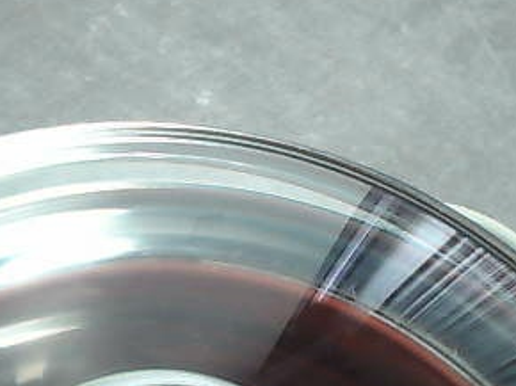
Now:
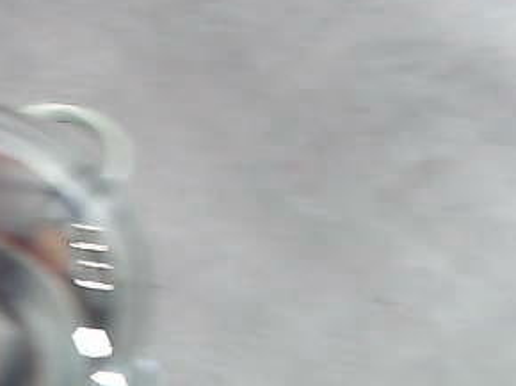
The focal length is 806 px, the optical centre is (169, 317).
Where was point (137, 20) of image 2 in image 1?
[432, 58]
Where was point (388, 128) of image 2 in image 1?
out of view
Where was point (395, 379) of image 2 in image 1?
out of view
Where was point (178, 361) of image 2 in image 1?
out of view
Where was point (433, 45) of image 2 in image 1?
out of view
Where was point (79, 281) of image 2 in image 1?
out of view
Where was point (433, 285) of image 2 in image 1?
out of view
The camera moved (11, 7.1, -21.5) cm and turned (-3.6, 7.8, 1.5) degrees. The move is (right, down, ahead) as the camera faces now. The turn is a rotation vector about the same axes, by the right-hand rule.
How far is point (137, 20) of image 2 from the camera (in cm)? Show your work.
In image 1: (432, 58)
Lens distortion: small
Corrected for the turn = (432, 58) rotated by (3.6, -7.8, -1.5) degrees = (312, 5)
Shift in x = 312 − 137 = 175 px
Pixels from centre = 312 − 169 = 143 px
Depth = (focal length × move right − pixels from centre × move ahead) / shift = (806 × 11 − 143 × (-21.5)) / 175 = (8866 − (-3074.5)) / 175 = 11940.5 / 175 = 68.2 cm
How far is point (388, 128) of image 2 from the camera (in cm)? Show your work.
In image 1: out of view, so can't triangulate
Depth ≈ 66.2 cm
